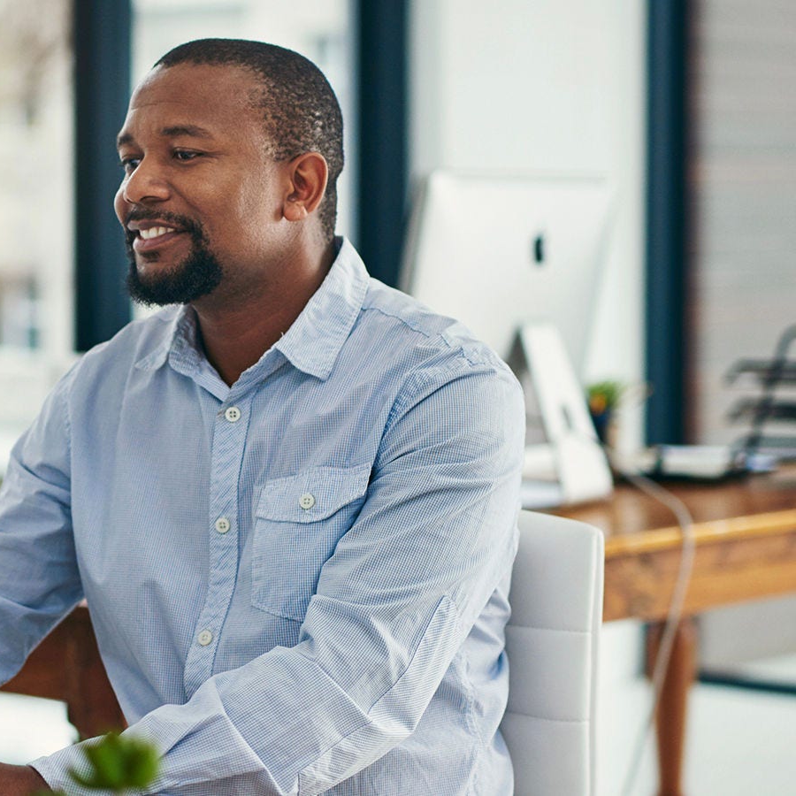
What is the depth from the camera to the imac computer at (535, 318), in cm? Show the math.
Edge pixels: (530, 177), (526, 506)
Actual size across the line of sight ≈ 35.3 cm
Size in the image = √((530 - 526)² + (506 - 177)²) = 329 px
Focal length ≈ 3190 px
Distance from the camera = focal length · actual size / size in the image = 3190 · 35.3 / 329 = 342.3 cm
